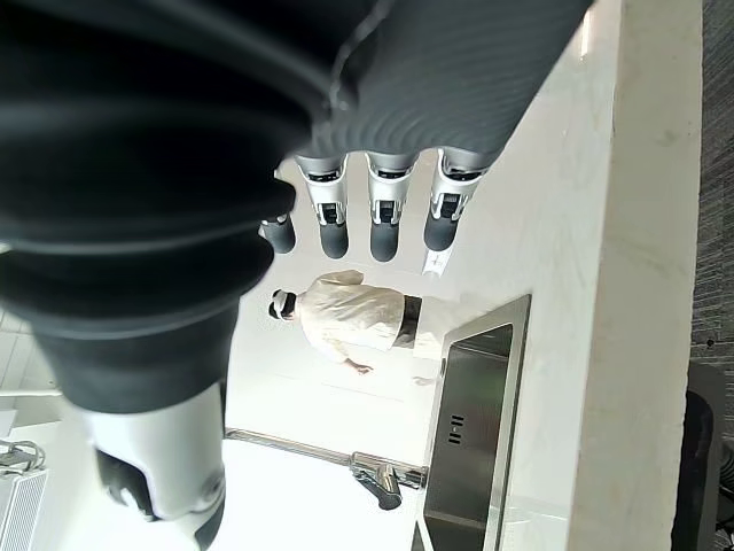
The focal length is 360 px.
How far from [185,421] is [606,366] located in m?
0.236

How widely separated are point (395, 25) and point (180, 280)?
0.165ft

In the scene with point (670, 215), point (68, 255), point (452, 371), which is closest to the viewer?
point (68, 255)

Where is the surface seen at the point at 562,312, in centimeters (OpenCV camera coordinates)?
(15.7, 1.4, 26.7)

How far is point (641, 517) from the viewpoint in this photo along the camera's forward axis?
0.196 metres

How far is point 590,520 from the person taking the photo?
20.2cm

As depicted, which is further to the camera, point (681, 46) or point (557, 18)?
point (681, 46)

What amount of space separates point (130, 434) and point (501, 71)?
90mm

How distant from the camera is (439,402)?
66.3cm

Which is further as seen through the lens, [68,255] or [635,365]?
[635,365]

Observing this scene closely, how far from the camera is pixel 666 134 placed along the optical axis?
9.24 inches

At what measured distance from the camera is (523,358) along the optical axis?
328 millimetres

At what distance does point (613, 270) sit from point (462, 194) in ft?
0.441

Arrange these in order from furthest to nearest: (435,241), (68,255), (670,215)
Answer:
(670,215) → (435,241) → (68,255)

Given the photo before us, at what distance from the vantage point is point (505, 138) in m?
0.092

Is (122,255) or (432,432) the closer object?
(122,255)

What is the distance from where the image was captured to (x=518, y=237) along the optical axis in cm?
41.3

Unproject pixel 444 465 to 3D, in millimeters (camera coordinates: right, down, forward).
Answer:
(167, 302, 637)

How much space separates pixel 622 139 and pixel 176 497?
0.306 metres

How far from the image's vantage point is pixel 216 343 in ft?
0.210

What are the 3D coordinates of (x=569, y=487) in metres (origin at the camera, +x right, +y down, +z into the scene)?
(0.129, 0.113, 0.212)

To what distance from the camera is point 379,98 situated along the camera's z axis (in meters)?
0.068

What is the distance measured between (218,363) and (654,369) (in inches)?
9.80
